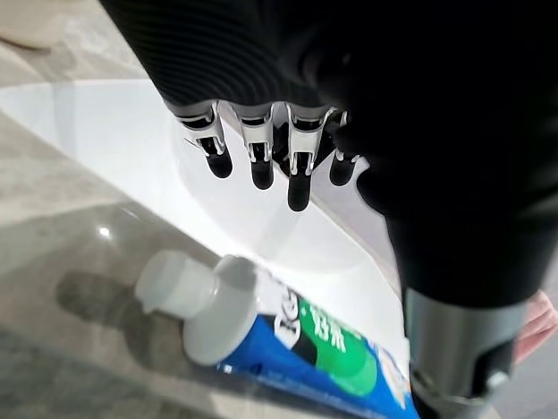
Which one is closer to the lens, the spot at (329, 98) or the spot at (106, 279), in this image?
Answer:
The spot at (329, 98).
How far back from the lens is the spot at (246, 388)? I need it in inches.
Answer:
Roughly 5.7 inches.
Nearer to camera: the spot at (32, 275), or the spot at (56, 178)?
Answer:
The spot at (32, 275).
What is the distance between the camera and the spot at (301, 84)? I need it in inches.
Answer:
Roughly 2.9 inches.
